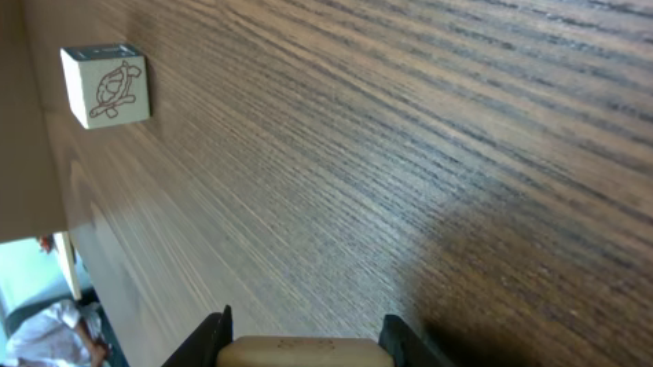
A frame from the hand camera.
Tell me which of the surface at (386, 125) and the surface at (597, 40) is more distant from the lens. Answer in JSON.
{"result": "surface at (386, 125)"}
camera to the surface at (59, 301) distance pls
(Unit: millimetres) Answer in JSON.
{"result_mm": 2157}
How far into the scene is the surface at (514, 340), counting from the camera? (Unit: millimetres) Answer in JSON.
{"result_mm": 82}
